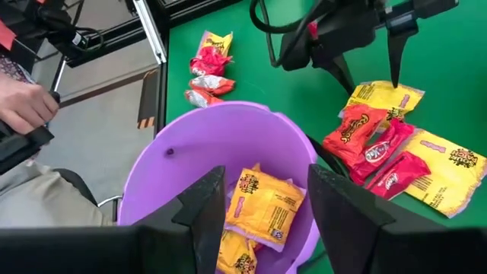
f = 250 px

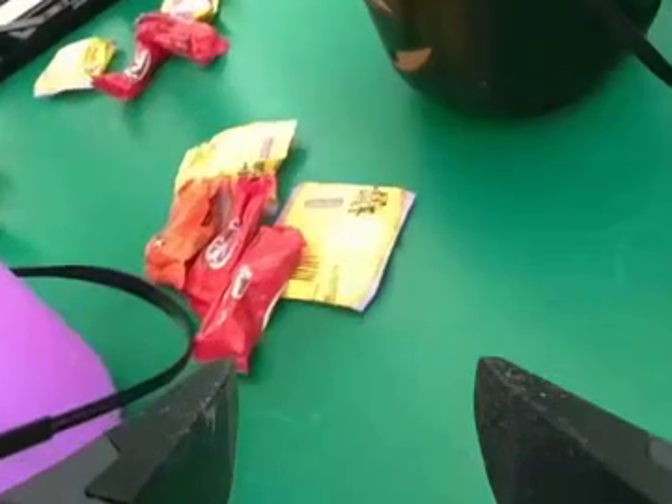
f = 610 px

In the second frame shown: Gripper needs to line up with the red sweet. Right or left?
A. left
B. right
A.
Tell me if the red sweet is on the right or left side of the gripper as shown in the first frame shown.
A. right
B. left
A.
